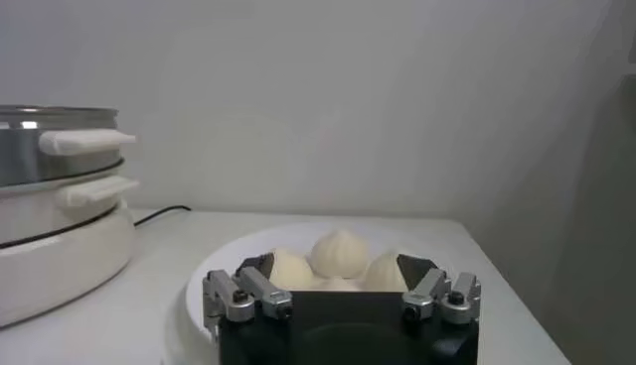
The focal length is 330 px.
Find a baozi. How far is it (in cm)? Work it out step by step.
Location: (341, 252)
Endpoints: (310, 253), (369, 253)
Span in pixels = 369 - 310 = 59 px
True span: about 7.9 cm
Distance = focal length * true span / span in pixels = 330 * 7.9 / 59 = 44.2 cm
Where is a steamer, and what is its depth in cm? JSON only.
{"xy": [60, 198], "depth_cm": 34.6}
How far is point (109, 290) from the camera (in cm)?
42.4
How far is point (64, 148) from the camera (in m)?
0.325
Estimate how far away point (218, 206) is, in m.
0.701
